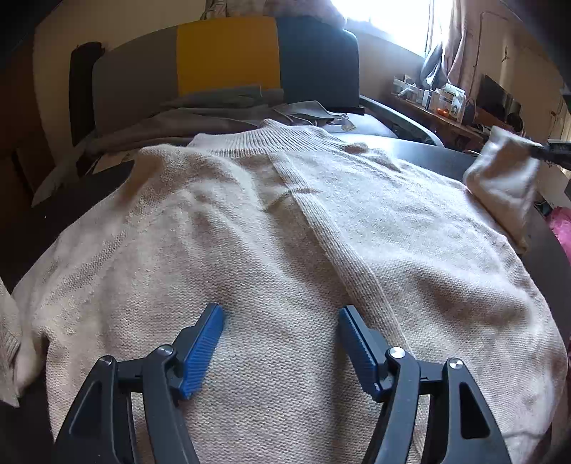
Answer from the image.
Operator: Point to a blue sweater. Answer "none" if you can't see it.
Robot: none
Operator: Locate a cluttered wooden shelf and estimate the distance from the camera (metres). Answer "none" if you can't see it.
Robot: column 439, row 102, 0.80m
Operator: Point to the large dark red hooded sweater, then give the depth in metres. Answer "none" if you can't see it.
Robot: none
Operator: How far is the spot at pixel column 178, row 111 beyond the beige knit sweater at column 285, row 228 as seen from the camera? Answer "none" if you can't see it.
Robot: 0.38m
